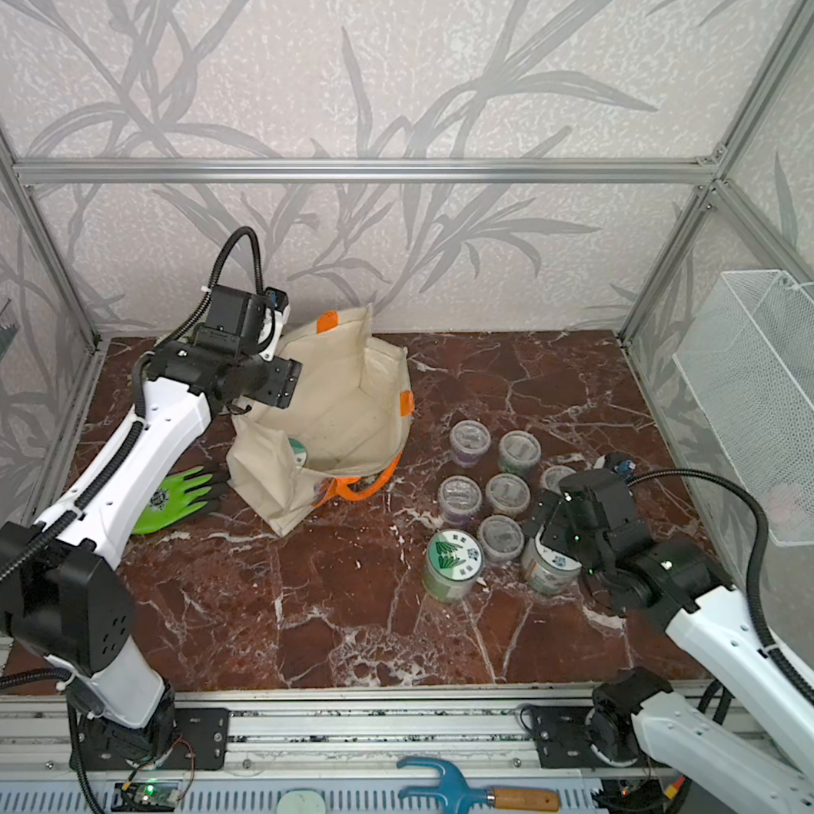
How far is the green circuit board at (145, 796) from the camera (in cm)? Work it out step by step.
Real span ≈ 8.5 cm
Endpoints: (113, 796), (177, 796)
Span in pixels = 177 - 113 = 64 px
Focal length ≈ 570 px
Depth = focal length × real span / span in pixels = 570 × 8.5 / 64 = 75.7 cm
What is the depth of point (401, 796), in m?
0.712
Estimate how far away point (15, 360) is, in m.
1.015
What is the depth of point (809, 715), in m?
0.440
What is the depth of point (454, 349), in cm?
122.0
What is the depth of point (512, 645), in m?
0.833
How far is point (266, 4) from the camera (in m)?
0.794
